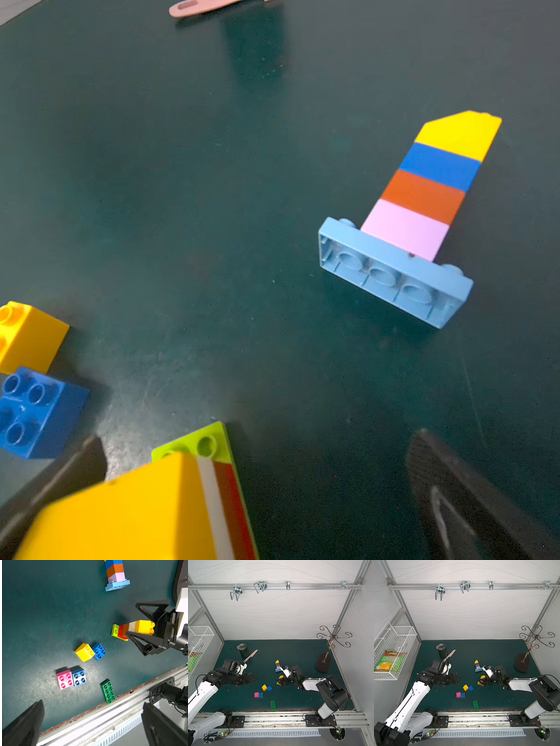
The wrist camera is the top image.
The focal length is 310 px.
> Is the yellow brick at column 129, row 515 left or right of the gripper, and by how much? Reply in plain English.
The arm's lateral step to align the jaws with the yellow brick at column 129, row 515 is 0.021 m to the left.
